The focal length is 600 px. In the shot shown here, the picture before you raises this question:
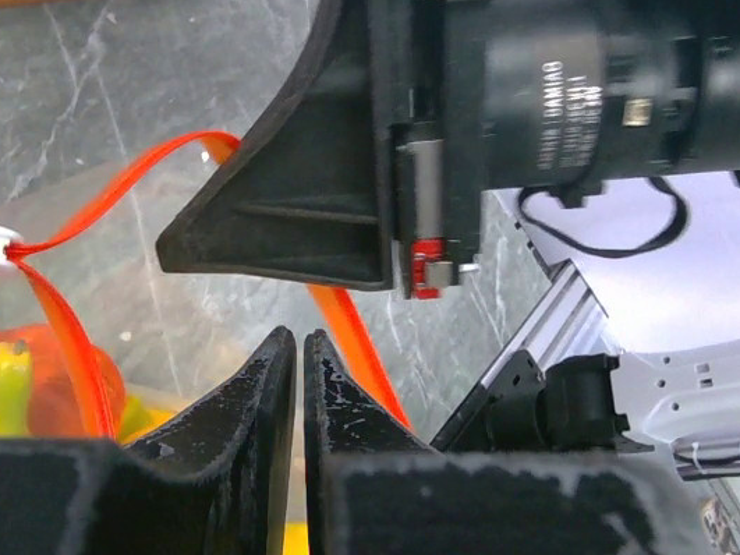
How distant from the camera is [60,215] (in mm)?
391

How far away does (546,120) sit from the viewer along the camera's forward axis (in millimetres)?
156

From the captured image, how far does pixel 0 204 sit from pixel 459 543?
1.376ft

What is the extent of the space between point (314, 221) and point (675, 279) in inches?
26.17

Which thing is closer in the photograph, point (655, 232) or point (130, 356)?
point (130, 356)

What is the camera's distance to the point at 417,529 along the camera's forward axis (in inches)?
1.25

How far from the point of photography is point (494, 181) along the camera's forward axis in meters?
0.17

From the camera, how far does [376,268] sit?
18.5 cm

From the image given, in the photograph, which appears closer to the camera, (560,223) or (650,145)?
(650,145)

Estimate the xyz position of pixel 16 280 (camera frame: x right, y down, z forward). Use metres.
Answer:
(-0.222, 0.002, 0.359)

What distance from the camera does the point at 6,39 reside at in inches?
15.95

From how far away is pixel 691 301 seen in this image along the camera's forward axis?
735 mm

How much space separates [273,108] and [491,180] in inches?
2.60

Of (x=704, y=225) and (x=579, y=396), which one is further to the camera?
(x=704, y=225)

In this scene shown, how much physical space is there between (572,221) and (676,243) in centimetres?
11.9

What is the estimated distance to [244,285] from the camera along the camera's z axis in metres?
0.47

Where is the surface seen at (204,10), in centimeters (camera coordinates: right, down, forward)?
(-15.3, -24.5, 53.7)

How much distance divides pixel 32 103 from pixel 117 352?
18.7 centimetres

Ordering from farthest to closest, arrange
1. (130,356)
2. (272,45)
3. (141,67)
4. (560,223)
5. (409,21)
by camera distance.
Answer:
(560,223) > (272,45) > (141,67) > (130,356) > (409,21)

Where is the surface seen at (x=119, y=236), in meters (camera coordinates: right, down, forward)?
(-0.178, -0.029, 0.414)

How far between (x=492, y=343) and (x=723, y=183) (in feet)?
0.96

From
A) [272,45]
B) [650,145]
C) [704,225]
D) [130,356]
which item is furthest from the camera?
[704,225]

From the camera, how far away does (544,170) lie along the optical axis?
16.8 cm
